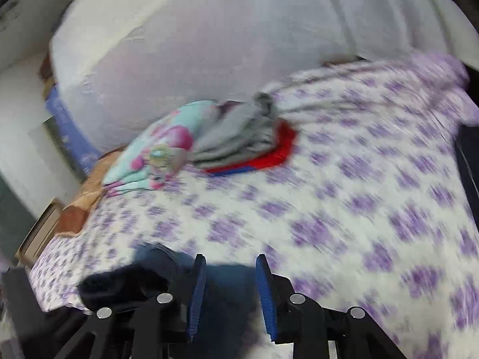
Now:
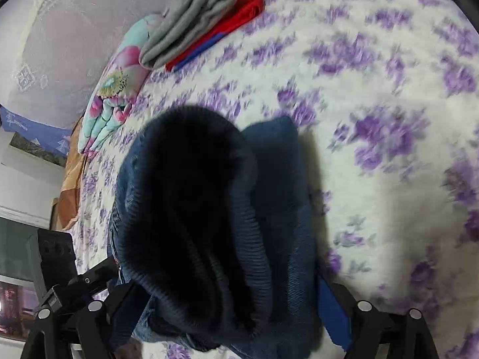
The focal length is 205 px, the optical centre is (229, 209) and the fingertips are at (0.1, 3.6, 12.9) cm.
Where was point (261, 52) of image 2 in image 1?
[270, 206]
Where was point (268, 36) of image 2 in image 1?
[279, 194]
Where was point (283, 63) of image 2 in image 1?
[278, 224]
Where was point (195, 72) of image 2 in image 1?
[224, 192]
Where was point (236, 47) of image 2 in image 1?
[257, 189]
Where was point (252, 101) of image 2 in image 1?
[249, 244]
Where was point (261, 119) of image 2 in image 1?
[249, 262]
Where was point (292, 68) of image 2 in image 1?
[281, 231]
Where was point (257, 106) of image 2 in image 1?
[250, 250]
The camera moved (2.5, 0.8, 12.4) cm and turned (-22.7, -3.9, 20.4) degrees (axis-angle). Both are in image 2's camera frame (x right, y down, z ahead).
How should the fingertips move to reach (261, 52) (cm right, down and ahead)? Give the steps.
Match in image 1: (270, 206)
Lens distortion: too large to triangulate
Estimated depth ≈ 15.3 cm
Right of the camera ≈ 3.1 cm
Down from the camera ≈ -15.2 cm
From the fingertips = (right, down, depth) - fingertips = (3.1, -15.2, 15.3) - (0.1, 3.6, 12.9) = (3.0, -18.8, 2.4) cm
Is that point where the fingertips would close? no
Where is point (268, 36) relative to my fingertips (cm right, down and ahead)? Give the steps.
Match in image 1: (279, 194)
Lens distortion: too large to triangulate
Estimated depth ≈ 15.3 cm
Right of the camera ≈ 4.0 cm
Down from the camera ≈ -18.0 cm
From the fingertips = (right, down, depth) - fingertips = (4.0, -18.0, 15.3) - (0.1, 3.6, 12.9) = (3.9, -21.6, 2.4) cm
Is that point where the fingertips would close? no
